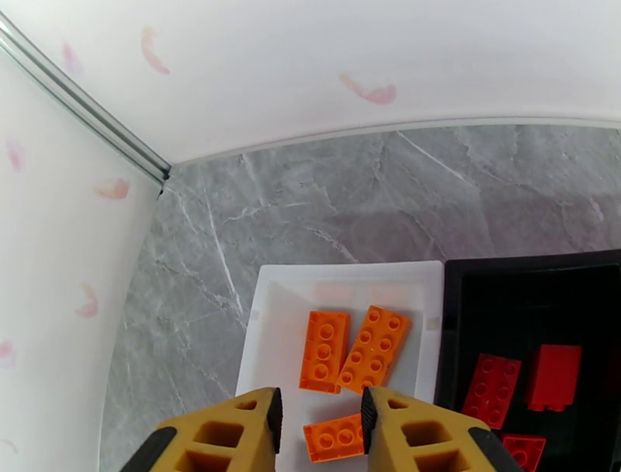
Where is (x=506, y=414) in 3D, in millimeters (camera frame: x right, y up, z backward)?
(121, -114, -158)

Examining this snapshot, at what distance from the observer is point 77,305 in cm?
40.6

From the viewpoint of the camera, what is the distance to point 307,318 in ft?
0.837

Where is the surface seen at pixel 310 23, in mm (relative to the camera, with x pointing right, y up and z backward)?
(-7, 198, -254)

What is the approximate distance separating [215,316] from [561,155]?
0.380 metres

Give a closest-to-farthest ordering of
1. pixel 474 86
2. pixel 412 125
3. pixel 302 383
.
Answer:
pixel 302 383, pixel 474 86, pixel 412 125

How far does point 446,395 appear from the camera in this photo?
13.5cm

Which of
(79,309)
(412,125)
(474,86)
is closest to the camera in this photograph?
(474,86)

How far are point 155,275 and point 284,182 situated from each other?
21.8cm

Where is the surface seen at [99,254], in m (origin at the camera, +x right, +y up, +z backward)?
(-0.366, -0.028, -0.451)

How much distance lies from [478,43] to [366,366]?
0.285 metres

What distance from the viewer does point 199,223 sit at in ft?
1.307

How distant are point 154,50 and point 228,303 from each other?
0.309 m

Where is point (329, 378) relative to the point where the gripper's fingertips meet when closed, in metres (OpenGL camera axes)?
(0.006, -0.059, -0.143)

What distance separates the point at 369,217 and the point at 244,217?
0.149 meters

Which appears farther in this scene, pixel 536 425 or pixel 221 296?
pixel 221 296

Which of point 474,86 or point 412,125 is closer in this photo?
point 474,86

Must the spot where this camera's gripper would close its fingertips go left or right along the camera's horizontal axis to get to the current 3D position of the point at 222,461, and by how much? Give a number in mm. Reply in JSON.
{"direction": "left", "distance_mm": 23}

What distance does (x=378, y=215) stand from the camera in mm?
289

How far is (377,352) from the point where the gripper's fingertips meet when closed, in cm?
13.7

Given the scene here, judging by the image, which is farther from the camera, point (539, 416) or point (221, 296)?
point (221, 296)

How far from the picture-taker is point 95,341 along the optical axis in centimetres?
42.7

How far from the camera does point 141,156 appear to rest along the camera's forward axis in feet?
1.623

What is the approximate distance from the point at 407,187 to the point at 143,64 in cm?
35.2

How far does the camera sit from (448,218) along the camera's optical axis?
0.259 meters

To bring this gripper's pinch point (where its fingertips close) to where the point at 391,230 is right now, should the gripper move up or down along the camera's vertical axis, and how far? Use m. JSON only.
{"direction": "up", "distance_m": 0.055}

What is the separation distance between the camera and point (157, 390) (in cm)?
31.6
